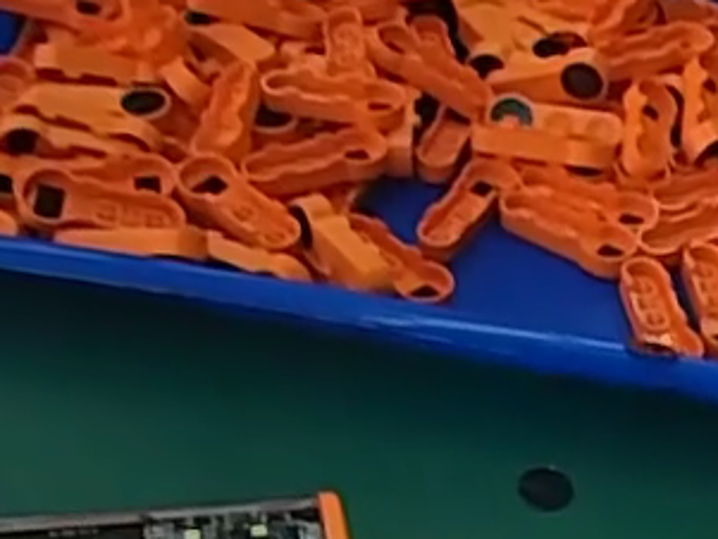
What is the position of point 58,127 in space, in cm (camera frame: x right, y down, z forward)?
(-9.7, -4.6, 45.7)

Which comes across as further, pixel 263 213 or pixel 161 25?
pixel 161 25

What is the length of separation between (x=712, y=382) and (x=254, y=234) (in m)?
0.15

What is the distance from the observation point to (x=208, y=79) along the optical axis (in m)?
0.49

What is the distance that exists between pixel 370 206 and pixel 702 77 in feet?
0.45

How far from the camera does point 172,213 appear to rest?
0.44m

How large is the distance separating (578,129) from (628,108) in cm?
2.6

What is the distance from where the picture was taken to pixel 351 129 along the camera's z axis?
1.549 feet

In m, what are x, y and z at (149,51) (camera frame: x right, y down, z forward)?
(-0.072, -0.075, 0.485)

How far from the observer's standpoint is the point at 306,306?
405 mm

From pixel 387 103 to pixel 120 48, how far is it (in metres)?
0.09

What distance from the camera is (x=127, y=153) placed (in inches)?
18.02

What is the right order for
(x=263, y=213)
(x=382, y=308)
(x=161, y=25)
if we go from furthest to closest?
1. (x=161, y=25)
2. (x=263, y=213)
3. (x=382, y=308)

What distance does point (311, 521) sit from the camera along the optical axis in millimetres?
335

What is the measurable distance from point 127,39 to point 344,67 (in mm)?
77

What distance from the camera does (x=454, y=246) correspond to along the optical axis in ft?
1.49

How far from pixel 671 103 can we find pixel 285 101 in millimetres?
143

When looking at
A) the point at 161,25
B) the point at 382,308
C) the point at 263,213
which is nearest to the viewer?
the point at 382,308

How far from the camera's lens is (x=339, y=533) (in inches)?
13.19

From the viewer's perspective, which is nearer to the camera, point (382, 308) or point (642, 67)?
point (382, 308)

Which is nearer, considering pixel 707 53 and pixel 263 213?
pixel 263 213

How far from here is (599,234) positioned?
18.04 inches

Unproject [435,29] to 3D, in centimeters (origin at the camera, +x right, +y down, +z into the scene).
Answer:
(2.9, -9.2, 53.0)
